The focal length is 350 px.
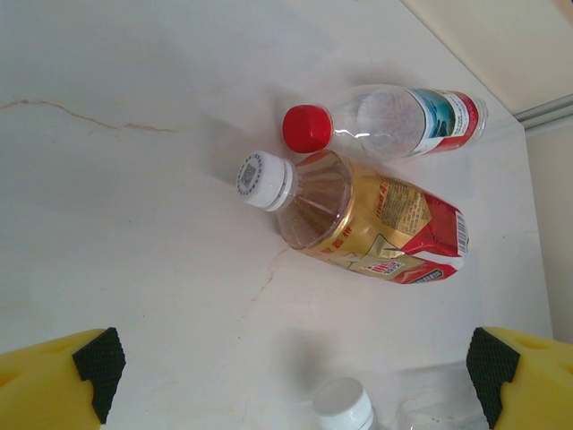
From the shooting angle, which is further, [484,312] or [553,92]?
[553,92]

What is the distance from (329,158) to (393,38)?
26.4cm

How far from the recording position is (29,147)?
0.513 ft

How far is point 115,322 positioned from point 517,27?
0.603 m

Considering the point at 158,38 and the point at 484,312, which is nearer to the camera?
the point at 158,38

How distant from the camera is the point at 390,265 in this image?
0.810ft

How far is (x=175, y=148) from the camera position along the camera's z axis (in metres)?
0.201

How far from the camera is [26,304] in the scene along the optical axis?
14.5cm

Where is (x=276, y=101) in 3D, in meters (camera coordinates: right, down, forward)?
(-0.008, -0.083, 0.258)

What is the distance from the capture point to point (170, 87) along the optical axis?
20.6 cm

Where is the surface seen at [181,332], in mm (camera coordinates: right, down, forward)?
(-55, 62, 184)

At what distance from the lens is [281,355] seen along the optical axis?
0.722ft

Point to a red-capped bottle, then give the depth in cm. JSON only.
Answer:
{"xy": [394, 121], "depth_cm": 25.5}

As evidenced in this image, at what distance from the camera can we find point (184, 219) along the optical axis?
19.7 centimetres

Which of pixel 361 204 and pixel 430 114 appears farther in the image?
pixel 430 114

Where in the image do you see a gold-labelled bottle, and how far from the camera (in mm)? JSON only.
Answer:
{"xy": [358, 215], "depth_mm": 200}

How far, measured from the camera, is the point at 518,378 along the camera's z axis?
7.4 cm

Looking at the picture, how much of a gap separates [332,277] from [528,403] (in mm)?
190

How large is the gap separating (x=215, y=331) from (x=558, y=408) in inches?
6.39
